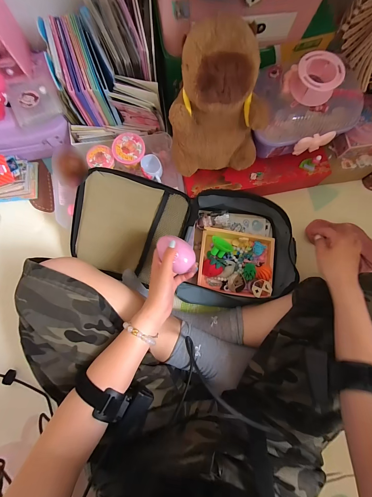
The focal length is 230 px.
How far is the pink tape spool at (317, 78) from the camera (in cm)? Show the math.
Edge pixels: (290, 78), (344, 78)
Real size ≈ 9.0 cm
Size in the image = 344 - 290 = 54 px
Depth = focal length · real size / size in the image = 230 · 9.0 / 54 = 38.3 cm
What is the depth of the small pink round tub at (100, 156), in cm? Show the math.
Edge pixels: (85, 158), (113, 158)
Real size ≈ 5.9 cm
Size in the image = 113 - 85 = 28 px
Depth = focal length · real size / size in the image = 230 · 5.9 / 28 = 48.5 cm
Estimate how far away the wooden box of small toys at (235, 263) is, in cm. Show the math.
Edge pixels: (198, 263), (273, 263)
Real size ≈ 17.1 cm
Size in the image = 273 - 198 = 75 px
Depth = focal length · real size / size in the image = 230 · 17.1 / 75 = 52.4 cm
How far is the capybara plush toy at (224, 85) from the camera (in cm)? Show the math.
Edge pixels: (216, 15), (236, 169)
Real size ≈ 25.7 cm
Size in the image = √((236 - 216)² + (169 - 15)²) = 155 px
Depth = focal length · real size / size in the image = 230 · 25.7 / 155 = 38.1 cm
